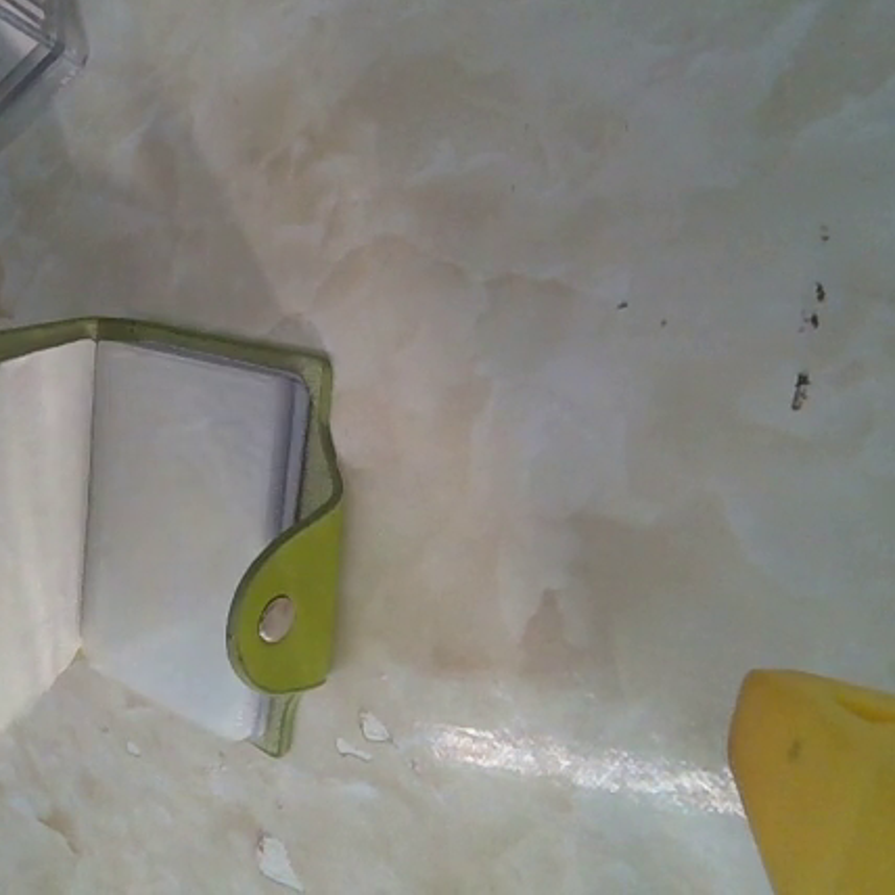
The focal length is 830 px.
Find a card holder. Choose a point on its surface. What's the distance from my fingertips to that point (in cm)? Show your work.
Where the fingertips would meet: at (348, 712), depth ≈ 9.3 cm
Card holder: at (141, 482), depth ≈ 23.0 cm
Forward = object depth - fingertip depth = 23.0 - 9.3 = 13.7 cm
Right of the fingertips ≈ -5.7 cm
Down from the fingertips ≈ -1.3 cm
Total distance = sqrt(forward^2 + right^2 + down^2) = sqrt(13.7^2 + (-5.7)^2 + (-1.3)^2) = 14.9 cm
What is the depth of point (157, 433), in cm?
22.5
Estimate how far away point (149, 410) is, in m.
0.227
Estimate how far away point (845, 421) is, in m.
0.130
